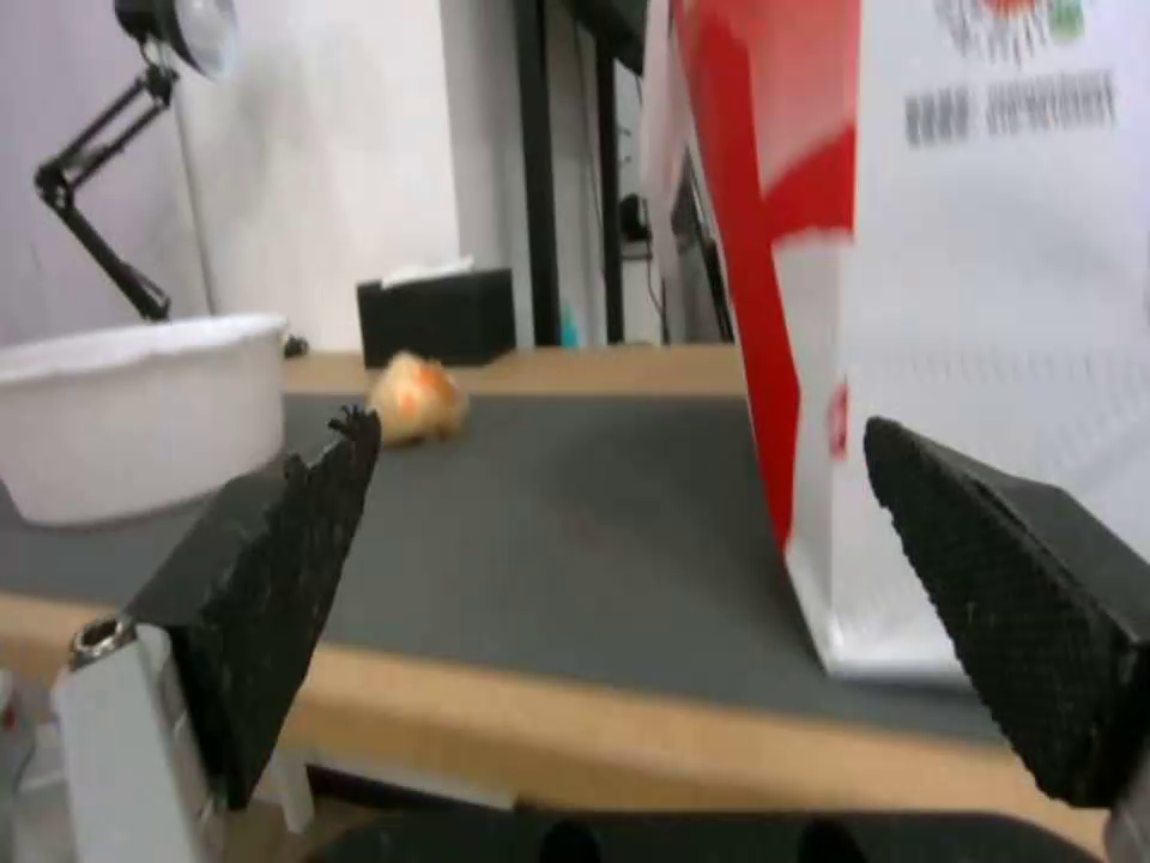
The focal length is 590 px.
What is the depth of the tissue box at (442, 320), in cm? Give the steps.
Physical size: about 22.5 cm
Edge pixels: (361, 326), (512, 315)
Size in pixels = sqrt((512 - 361)^2 + (326 - 315)^2) = 151 px
Depth = focal length * physical size / size in pixels = 590 * 22.5 / 151 = 87.9 cm
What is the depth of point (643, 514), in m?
0.391
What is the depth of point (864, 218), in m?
0.224
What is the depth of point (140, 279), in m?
0.924
